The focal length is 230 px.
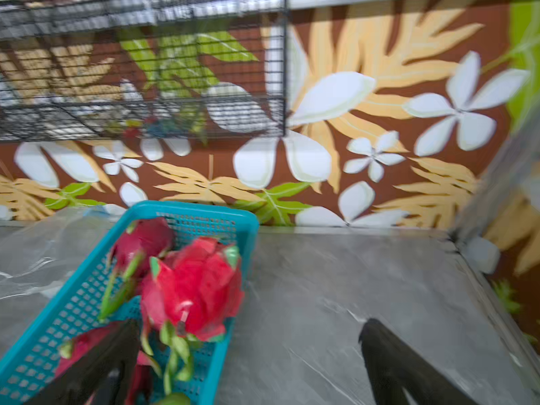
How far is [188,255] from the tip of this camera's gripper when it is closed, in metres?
0.16

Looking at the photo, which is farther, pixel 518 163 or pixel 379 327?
pixel 518 163

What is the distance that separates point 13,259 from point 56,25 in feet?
1.63

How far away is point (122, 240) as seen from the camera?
13.84 inches

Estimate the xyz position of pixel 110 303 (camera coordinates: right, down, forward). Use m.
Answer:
(-0.222, 0.131, 0.294)

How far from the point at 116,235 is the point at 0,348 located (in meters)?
0.26

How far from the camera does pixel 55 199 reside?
1.745 feet

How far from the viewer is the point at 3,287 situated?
0.42 metres

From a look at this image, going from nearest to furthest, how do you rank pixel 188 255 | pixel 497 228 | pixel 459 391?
pixel 459 391 < pixel 188 255 < pixel 497 228

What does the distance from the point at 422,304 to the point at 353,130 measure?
0.953ft

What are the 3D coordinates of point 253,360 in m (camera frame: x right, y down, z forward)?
(-0.027, 0.219, 0.336)

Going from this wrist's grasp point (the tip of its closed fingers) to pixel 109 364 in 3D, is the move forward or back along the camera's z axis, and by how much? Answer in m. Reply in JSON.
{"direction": "back", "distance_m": 0.024}

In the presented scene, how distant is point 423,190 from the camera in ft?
1.54

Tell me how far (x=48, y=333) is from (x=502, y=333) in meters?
0.65

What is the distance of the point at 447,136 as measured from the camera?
1.309 feet

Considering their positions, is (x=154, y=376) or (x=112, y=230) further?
(x=112, y=230)

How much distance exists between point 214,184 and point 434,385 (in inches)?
17.96

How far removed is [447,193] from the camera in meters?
0.47

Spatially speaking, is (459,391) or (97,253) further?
(97,253)

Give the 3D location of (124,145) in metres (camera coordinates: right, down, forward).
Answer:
(-0.294, -0.106, 0.429)

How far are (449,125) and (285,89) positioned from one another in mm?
267

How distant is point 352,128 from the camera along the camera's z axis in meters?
0.39

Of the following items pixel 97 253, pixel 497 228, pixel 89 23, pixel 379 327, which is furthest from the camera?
pixel 497 228

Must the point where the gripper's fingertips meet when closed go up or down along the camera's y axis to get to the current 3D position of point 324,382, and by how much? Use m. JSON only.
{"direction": "down", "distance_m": 0.180}

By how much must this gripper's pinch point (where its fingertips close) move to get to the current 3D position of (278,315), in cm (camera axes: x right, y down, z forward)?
(2.1, 12.6, 28.8)

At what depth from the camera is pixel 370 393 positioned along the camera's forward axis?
12.37 inches

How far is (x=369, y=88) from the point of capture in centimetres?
35.3
